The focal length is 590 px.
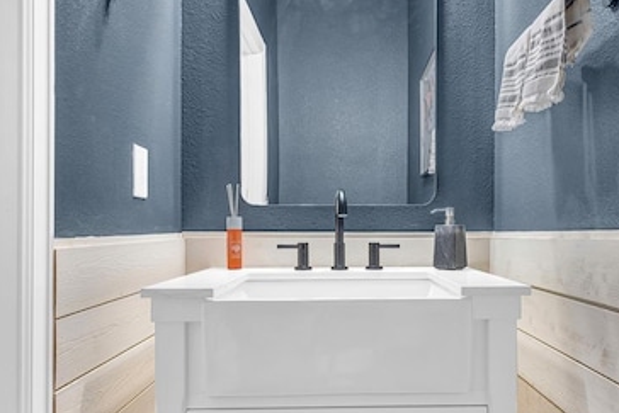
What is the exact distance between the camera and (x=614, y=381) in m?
0.93

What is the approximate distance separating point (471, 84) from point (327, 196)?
1.85 ft

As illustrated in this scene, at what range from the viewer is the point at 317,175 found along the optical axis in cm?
179

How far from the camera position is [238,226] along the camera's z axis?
166 cm

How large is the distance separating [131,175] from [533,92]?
2.85 feet

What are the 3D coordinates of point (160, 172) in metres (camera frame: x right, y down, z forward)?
(-0.38, -0.09, 1.60)

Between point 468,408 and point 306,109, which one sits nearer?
point 468,408

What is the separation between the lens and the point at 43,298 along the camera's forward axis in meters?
0.92

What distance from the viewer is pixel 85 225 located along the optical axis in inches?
43.7

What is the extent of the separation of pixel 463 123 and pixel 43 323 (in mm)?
1307

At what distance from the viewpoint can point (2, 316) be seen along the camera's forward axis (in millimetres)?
879

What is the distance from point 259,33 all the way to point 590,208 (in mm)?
1132

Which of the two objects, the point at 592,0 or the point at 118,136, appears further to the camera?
the point at 118,136

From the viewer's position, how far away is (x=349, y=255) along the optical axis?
1757 millimetres

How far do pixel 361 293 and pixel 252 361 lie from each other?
1.51 feet

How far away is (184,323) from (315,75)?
98 centimetres

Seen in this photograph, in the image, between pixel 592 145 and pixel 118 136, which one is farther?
pixel 118 136

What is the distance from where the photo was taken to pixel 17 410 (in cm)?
88

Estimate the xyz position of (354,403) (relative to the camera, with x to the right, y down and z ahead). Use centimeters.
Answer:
(8, 36, 106)

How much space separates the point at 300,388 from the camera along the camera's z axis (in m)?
1.05

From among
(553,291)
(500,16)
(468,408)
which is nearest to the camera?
(468,408)

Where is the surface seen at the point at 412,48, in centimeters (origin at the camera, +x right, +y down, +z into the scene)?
(31, -48, 179)

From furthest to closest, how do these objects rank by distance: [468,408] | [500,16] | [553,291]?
[500,16] > [553,291] > [468,408]
